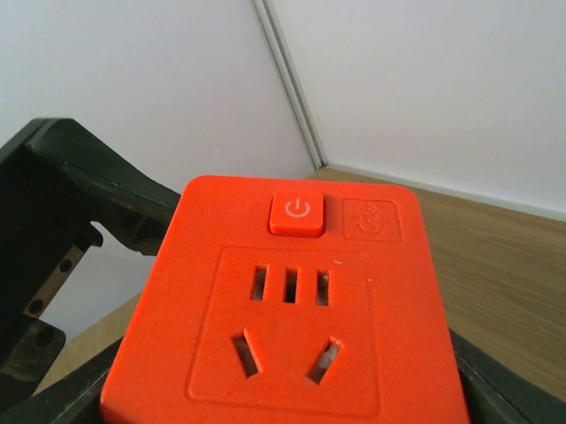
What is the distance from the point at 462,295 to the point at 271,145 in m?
0.492

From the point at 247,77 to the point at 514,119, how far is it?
467mm

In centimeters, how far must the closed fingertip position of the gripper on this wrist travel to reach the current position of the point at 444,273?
35.9

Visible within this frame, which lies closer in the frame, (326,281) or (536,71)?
(326,281)

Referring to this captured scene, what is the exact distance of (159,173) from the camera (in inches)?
24.97

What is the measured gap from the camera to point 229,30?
25.08 inches

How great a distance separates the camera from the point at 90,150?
126 mm

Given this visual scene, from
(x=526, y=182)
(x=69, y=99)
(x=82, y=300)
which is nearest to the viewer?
(x=526, y=182)

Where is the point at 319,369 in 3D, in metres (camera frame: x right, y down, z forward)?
(0.006, 0.028, 0.061)

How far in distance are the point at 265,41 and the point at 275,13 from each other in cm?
5.3

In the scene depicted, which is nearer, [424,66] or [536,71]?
[536,71]

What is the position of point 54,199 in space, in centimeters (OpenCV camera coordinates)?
(-9.3, -0.6, 13.9)

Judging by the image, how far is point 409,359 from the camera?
0.059 m

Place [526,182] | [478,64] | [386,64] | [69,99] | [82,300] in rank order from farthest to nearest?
[82,300] > [69,99] > [386,64] > [526,182] > [478,64]

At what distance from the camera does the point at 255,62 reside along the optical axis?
678 mm

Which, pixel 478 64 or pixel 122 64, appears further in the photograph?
pixel 122 64

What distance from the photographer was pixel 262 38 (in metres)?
0.674

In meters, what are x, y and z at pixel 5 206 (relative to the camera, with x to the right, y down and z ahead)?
(-0.097, -0.002, 0.119)

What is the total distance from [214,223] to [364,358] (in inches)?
1.66

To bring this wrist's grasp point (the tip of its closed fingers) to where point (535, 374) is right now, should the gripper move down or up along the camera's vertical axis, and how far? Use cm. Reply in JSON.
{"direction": "down", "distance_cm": 9.9}

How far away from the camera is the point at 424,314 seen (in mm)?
66

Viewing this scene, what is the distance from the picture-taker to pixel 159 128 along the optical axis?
614 mm

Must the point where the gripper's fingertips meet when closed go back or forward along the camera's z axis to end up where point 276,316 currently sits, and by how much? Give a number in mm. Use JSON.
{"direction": "back", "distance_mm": 31}

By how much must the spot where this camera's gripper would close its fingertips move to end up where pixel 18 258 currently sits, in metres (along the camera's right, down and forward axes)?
(-0.099, -0.016, 0.031)

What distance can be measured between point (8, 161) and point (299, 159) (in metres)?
0.690

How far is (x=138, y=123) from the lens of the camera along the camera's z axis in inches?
23.40

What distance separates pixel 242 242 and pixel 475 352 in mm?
52
